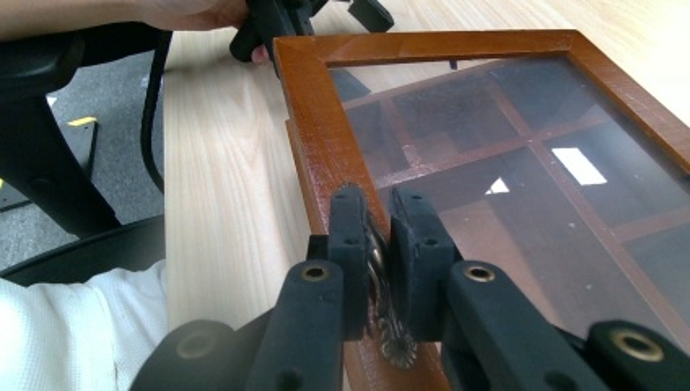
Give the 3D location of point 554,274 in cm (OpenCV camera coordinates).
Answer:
(9.4, 3.5, 15.6)

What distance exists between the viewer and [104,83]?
4.558 feet

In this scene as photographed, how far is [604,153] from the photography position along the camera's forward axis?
19.9 cm

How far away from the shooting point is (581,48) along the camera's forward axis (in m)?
0.25

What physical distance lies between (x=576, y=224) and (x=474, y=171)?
0.180ft

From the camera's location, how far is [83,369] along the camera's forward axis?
266 millimetres

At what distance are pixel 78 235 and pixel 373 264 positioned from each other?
0.50 m

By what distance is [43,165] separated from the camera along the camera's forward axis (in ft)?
1.17

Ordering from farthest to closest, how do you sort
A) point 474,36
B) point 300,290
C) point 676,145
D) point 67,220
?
point 67,220 > point 474,36 > point 676,145 > point 300,290

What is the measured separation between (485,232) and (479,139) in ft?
0.19

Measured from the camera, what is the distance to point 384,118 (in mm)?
195

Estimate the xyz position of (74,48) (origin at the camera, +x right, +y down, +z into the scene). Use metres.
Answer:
(-0.227, -0.125, 0.295)

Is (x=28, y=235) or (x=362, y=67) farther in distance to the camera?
(x=28, y=235)

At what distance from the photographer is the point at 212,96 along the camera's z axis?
1.056 feet

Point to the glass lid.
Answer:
[521,163]

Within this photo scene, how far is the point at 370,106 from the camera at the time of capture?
0.20 m

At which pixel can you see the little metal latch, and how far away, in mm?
(383,313), 93 mm

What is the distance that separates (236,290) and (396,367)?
0.15 m

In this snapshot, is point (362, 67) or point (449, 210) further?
point (362, 67)
